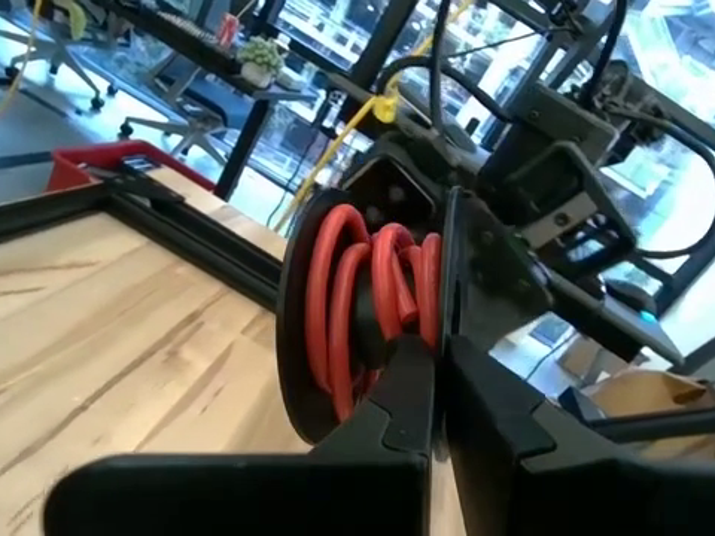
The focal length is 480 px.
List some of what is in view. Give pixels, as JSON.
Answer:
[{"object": "red cord", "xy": [347, 304]}]

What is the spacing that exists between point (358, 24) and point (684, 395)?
262.2 centimetres

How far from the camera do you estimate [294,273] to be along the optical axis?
4.39 inches

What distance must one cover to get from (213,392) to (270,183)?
2.974 meters

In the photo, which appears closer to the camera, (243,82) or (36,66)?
(243,82)

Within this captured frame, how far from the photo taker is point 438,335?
0.320 feet

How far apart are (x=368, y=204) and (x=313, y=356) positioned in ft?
0.512

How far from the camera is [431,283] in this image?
106 mm

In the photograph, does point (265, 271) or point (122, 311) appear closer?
point (122, 311)

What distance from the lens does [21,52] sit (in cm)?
277.2

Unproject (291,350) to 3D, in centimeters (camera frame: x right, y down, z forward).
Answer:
(-1.4, 1.8, 10.7)

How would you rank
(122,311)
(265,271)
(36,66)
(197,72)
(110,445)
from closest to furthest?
(110,445) → (122,311) → (265,271) → (197,72) → (36,66)

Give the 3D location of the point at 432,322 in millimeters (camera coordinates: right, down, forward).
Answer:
(16, 12, 102)

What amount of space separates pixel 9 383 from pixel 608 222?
33.4cm

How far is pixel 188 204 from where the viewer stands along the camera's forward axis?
548mm

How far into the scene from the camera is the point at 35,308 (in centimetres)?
34.5

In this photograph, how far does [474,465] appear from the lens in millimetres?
72

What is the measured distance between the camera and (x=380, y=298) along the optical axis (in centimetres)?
10.7
